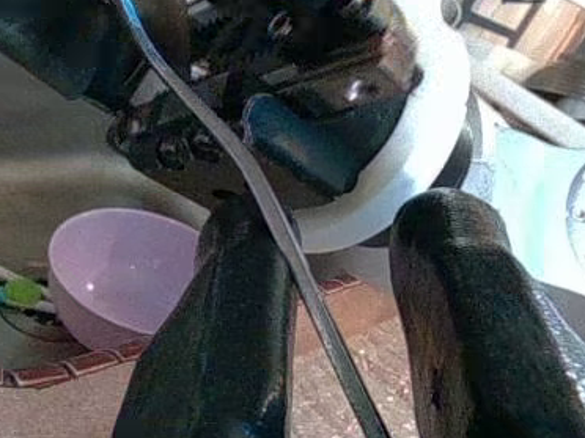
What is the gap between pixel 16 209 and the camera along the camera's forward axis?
1.762 ft

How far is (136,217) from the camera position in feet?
1.67

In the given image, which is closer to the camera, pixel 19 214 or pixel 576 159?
pixel 576 159

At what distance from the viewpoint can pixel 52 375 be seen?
0.23m

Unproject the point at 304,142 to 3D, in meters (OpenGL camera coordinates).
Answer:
(0.002, 0.014, -0.111)

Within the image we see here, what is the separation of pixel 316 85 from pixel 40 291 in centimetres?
42.0

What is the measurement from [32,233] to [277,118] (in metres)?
0.47

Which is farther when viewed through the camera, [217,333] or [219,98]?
[219,98]

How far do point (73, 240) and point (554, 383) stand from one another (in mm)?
447

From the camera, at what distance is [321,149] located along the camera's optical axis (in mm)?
114

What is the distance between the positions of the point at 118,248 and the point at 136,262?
18mm

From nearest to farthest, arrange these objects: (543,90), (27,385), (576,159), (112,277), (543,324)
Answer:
(543,324) → (576,159) → (27,385) → (112,277) → (543,90)

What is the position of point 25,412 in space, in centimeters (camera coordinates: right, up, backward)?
(-8.7, -6.3, -20.9)

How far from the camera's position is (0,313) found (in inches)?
17.41

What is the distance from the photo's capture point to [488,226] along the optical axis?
87 mm

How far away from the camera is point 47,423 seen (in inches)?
8.24

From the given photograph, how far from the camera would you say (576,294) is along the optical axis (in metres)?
0.17

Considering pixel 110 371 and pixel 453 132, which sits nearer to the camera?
pixel 453 132

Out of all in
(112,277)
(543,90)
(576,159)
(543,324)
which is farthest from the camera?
(543,90)

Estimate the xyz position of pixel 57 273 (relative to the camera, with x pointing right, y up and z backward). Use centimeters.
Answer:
(-15.5, -3.6, -41.9)

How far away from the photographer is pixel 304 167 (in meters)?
0.11

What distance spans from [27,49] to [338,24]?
61mm
